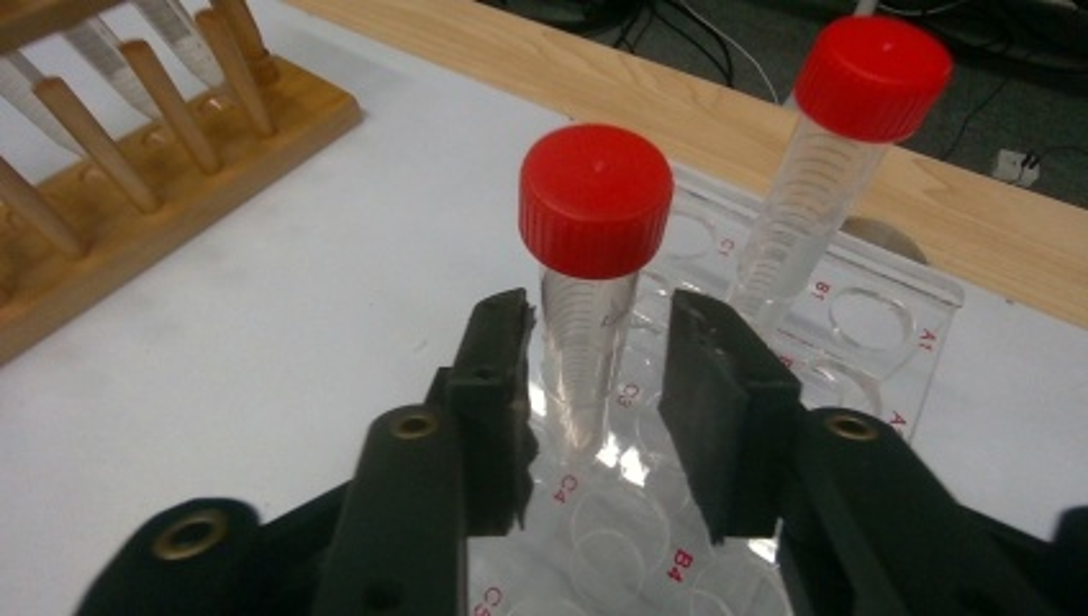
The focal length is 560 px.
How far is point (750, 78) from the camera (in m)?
1.333
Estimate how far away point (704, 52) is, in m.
1.403
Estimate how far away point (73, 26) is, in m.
0.200
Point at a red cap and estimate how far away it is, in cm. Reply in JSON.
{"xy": [594, 170], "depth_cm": 7.3}
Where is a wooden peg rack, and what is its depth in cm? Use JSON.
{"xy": [88, 232], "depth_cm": 22.5}
